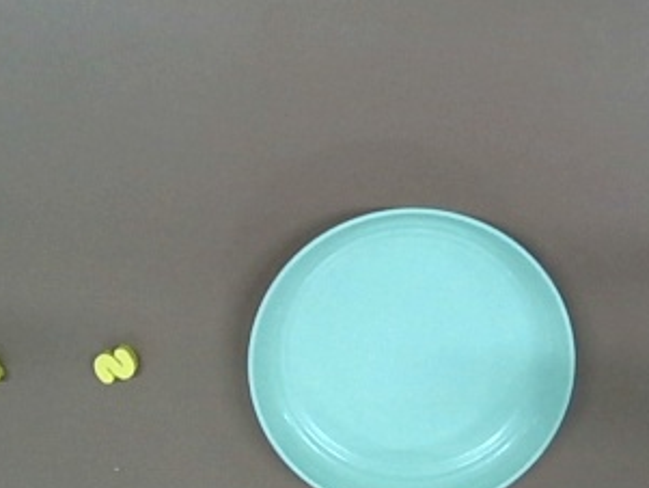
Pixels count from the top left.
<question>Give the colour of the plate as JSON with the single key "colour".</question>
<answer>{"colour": "turquoise"}</answer>
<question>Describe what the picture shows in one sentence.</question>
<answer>A round turquoise plate sits on a plain grey-brown surface, with a small yellow-green squiggle-shaped object to its left and part of another small yellowish object at the left edge.</answer>
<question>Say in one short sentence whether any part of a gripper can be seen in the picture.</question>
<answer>No part of a gripper can be seen.</answer>
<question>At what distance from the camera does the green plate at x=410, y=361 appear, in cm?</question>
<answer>52.7 cm</answer>
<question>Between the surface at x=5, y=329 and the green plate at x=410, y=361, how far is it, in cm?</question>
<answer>25.3 cm</answer>
